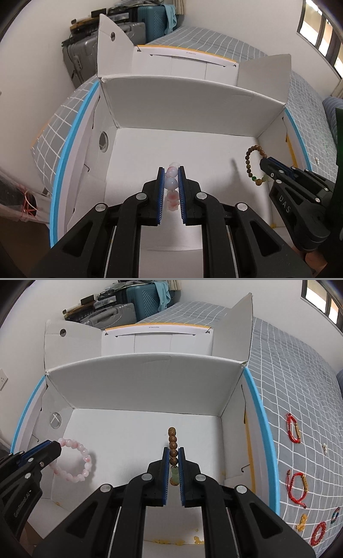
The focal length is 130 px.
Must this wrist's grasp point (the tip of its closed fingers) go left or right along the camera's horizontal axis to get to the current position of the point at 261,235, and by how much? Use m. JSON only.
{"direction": "right", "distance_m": 0.045}

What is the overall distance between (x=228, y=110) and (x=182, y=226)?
20.5cm

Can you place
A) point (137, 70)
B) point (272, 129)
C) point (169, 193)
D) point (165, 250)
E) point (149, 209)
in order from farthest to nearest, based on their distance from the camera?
point (137, 70)
point (272, 129)
point (165, 250)
point (169, 193)
point (149, 209)

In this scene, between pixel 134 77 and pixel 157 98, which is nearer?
pixel 134 77

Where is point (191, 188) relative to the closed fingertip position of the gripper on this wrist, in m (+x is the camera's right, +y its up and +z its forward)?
(0.014, 0.003, -0.048)

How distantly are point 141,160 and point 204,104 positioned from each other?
0.466ft

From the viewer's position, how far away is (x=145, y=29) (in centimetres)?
56.7

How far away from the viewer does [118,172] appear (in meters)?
0.207

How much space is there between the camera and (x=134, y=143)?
23.8 centimetres

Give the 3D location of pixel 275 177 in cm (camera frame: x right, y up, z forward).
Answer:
(12.3, -4.3, 11.3)

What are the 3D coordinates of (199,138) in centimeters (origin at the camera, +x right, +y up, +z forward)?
(5.8, 0.3, 25.7)

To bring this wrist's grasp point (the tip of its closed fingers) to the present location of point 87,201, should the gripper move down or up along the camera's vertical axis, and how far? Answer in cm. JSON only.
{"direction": "down", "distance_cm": 4.4}

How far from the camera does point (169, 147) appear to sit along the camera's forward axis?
241mm

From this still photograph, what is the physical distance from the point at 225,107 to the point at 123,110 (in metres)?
0.171

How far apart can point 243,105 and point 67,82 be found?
0.847 meters

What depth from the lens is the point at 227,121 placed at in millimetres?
232

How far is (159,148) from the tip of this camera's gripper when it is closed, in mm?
112

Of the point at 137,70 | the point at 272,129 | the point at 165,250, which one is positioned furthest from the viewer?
the point at 137,70

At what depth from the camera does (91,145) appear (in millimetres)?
152

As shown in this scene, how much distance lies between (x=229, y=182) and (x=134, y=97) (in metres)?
0.217

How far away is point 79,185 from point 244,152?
0.296 m

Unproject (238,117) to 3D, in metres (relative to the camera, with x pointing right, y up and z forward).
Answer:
(0.126, 0.042, 0.221)

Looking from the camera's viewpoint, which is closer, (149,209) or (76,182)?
(149,209)

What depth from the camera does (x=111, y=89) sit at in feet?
0.553

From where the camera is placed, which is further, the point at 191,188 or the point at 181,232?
the point at 181,232

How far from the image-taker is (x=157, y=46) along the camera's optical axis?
32.0 cm

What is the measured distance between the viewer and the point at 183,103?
200 millimetres
